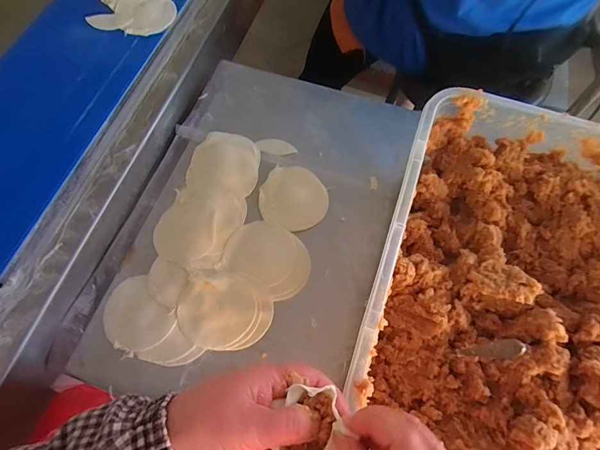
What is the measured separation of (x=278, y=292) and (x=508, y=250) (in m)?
0.27

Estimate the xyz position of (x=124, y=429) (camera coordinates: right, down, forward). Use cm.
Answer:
(-10.6, 12.4, 23.0)

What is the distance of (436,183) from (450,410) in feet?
0.78

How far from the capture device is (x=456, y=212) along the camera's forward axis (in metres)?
0.46

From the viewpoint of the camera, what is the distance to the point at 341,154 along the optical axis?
54.5cm

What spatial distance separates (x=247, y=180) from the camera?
1.681 feet

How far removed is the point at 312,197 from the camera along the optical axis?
506 mm

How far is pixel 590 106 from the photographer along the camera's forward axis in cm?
124.9

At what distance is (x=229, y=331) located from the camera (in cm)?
42.8

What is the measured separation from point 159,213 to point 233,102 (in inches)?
8.24

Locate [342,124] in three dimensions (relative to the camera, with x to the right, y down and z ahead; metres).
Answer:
(0.064, -0.152, 0.569)

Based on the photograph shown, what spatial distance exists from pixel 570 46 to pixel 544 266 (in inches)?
19.91

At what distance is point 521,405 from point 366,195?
28.8 cm

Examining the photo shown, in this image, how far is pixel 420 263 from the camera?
0.38 meters

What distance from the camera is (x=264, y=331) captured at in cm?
43.5

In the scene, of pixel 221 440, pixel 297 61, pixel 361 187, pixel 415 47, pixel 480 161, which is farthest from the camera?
pixel 297 61

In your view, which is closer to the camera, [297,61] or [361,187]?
[361,187]

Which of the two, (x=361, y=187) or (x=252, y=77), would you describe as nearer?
(x=361, y=187)

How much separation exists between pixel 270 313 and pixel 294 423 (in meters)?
0.21

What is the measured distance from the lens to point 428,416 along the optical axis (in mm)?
340

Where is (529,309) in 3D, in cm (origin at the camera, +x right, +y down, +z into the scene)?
(22.1, 8.1, 36.5)

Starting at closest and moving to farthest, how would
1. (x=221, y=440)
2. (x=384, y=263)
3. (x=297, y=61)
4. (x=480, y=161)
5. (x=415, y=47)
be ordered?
(x=221, y=440) → (x=384, y=263) → (x=480, y=161) → (x=415, y=47) → (x=297, y=61)

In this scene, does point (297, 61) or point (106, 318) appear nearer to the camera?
point (106, 318)
